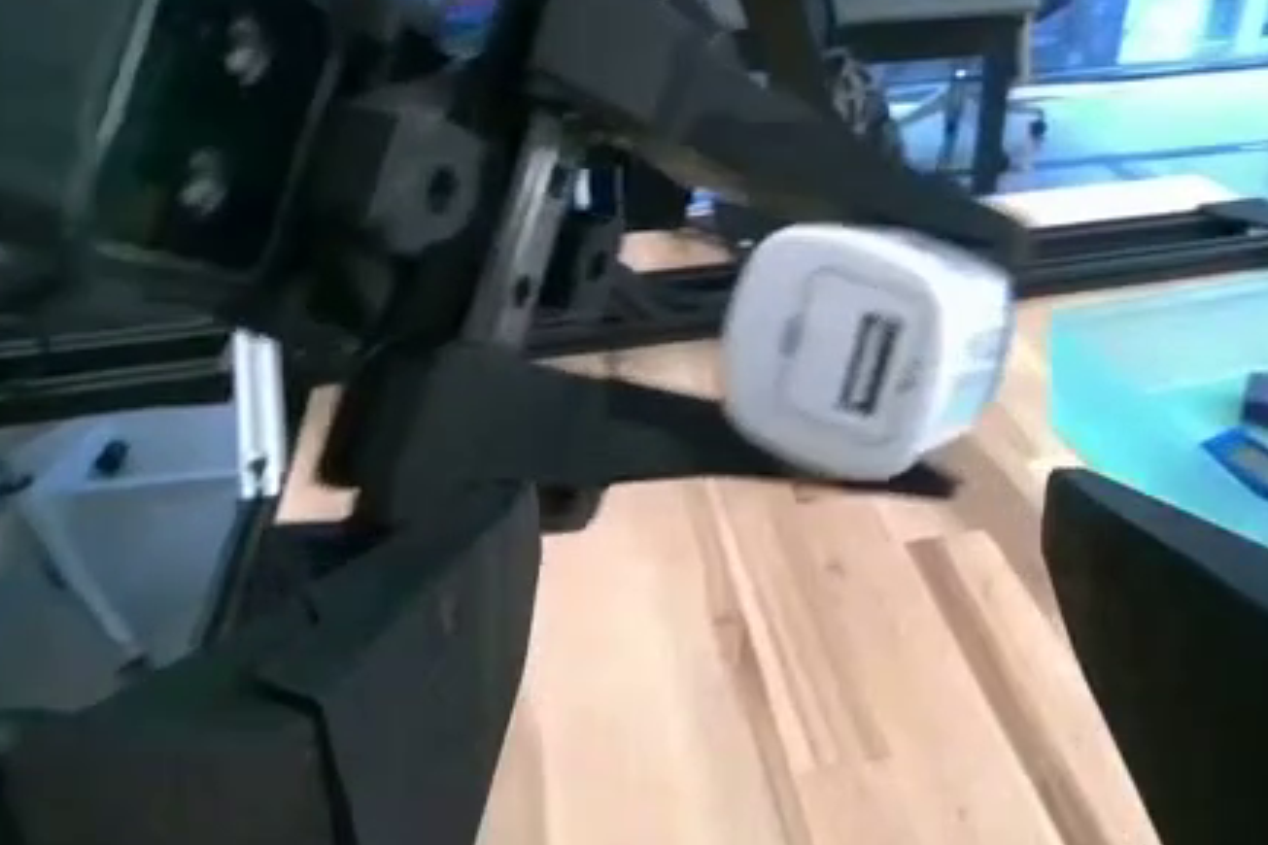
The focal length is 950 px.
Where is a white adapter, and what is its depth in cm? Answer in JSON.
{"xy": [867, 330], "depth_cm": 11.6}
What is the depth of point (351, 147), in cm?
14.6
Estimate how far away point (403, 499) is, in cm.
14.3
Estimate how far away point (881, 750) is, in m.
0.372
